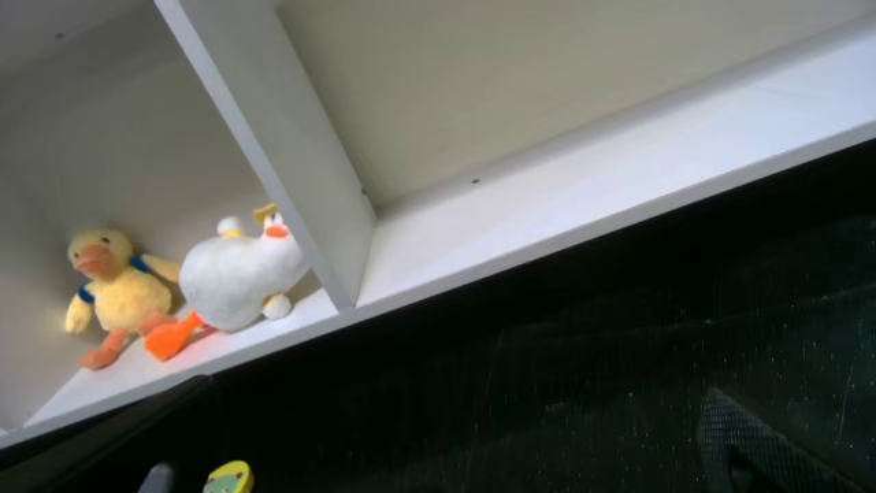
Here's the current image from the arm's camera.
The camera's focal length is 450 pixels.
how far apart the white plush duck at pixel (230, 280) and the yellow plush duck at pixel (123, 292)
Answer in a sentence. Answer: A string stretched from the white plush duck at pixel (230, 280) to the yellow plush duck at pixel (123, 292) would measure 6.8 in.
